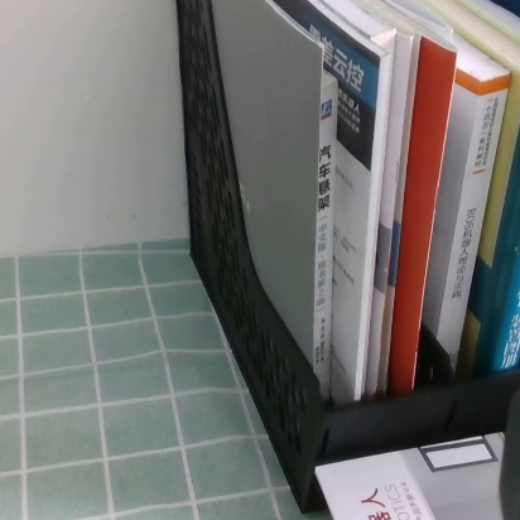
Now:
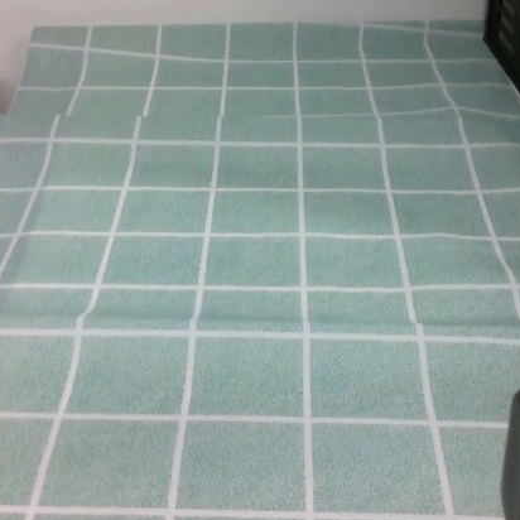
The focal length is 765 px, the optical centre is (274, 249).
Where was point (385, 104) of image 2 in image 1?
[103, 348]
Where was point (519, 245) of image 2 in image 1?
[213, 506]
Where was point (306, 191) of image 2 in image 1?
[29, 471]
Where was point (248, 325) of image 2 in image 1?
out of view
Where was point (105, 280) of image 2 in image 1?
out of view
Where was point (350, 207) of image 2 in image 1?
[70, 485]
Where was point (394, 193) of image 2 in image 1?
[110, 461]
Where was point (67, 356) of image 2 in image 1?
out of view
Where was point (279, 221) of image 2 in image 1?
[4, 515]
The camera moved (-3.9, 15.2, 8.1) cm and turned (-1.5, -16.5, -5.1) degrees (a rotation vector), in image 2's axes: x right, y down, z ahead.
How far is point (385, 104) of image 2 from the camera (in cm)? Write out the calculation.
In image 1: (103, 348)
Lens distortion: small
Corrected for the turn = (103, 348) rotated by (1.5, 16.5, 5.1) degrees = (319, 320)
Disparity in y = 320 - 104 = 216 px
Pixels from centre = 320 - 249 = 71 px
Depth = (focal length * move down - pixels from centre * move ahead) / disparity = (765 * 15.2 - 71 * 8.1) / 216 = (11628 - 575.1) / 216 = 11052.9 / 216 = 51.2 cm
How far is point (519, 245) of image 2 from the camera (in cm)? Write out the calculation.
In image 1: (213, 506)
Lens distortion: small
Corrected for the turn = (213, 506) rotated by (1.5, 16.5, 5.1) degrees = (413, 491)
Disparity in y = 491 - 245 = 246 px
Pixels from centre = 491 - 249 = 242 px
Depth = (focal length * move down - pixels from centre * move ahead) / disparity = (765 * 15.2 - 242 * 8.1) / 246 = (11628 - 1960.2) / 246 = 9667.8 / 246 = 39.3 cm
